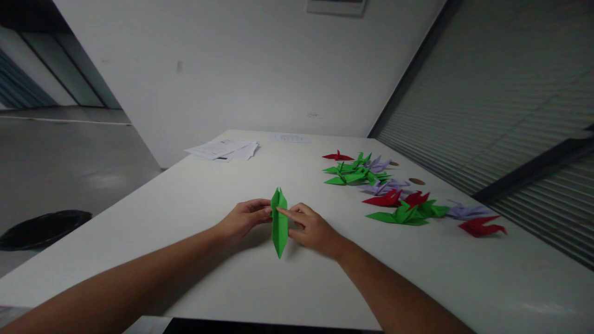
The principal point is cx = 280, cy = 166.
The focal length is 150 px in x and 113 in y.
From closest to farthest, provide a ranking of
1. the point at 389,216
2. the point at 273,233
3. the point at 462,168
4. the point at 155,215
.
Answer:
1. the point at 273,233
2. the point at 389,216
3. the point at 155,215
4. the point at 462,168

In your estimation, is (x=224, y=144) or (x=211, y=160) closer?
(x=211, y=160)

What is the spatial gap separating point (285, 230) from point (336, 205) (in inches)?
9.08

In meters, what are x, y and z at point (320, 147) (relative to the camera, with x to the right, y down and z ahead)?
(0.237, -0.151, 0.862)

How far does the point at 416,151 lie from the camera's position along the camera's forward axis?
80.8 centimetres

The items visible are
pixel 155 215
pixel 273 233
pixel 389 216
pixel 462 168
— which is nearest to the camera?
pixel 273 233

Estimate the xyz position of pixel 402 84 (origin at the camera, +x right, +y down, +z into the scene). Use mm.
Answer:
(784, -700, 942)

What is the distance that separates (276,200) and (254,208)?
2.29 inches

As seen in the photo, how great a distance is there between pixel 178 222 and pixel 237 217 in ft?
1.190

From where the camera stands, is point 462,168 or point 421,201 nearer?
point 421,201

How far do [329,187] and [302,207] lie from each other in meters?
0.239

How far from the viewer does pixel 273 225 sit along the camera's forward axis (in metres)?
0.312

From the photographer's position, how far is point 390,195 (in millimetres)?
460

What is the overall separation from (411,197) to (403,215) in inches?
4.61

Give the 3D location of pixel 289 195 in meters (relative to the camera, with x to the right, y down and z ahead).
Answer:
(0.032, 0.130, 0.506)

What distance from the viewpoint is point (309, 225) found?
0.291 metres

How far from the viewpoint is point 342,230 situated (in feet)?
1.291

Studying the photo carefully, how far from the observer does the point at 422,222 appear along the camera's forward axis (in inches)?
16.69

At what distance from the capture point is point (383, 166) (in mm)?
673

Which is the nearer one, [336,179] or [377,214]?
[377,214]

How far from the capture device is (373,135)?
1.158 m

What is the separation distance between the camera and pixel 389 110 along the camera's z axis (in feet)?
3.332

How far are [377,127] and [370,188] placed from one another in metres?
0.882
